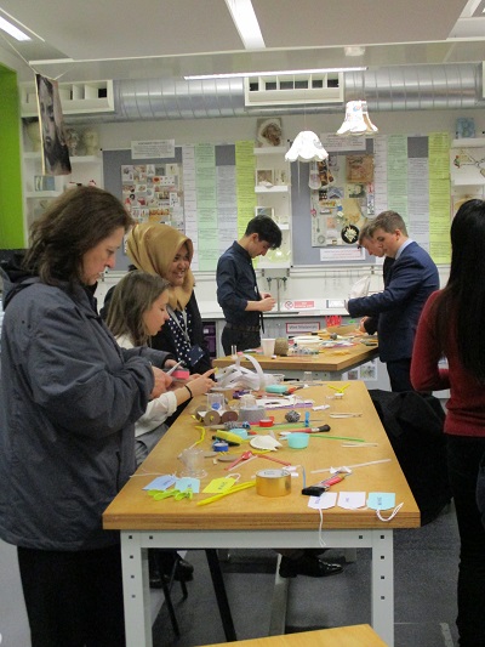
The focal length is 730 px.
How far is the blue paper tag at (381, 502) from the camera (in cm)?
179.2
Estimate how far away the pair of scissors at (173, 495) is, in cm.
187.7
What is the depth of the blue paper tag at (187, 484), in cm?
194.7
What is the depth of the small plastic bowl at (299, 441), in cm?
235.0
